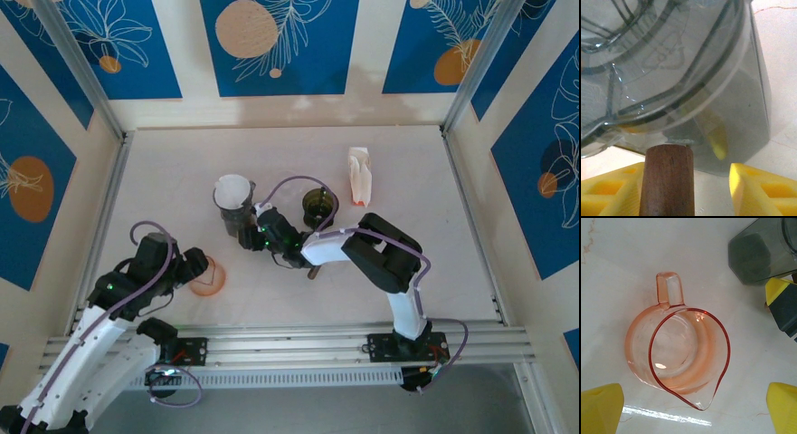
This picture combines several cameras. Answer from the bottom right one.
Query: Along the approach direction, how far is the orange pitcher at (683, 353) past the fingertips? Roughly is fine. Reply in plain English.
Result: Depth-wise, along the approach, the orange pitcher at (683, 353) lies in front of the fingers by 13 centimetres.
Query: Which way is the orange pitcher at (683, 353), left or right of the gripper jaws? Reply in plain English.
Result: With the gripper as reference, the orange pitcher at (683, 353) sits to the left.
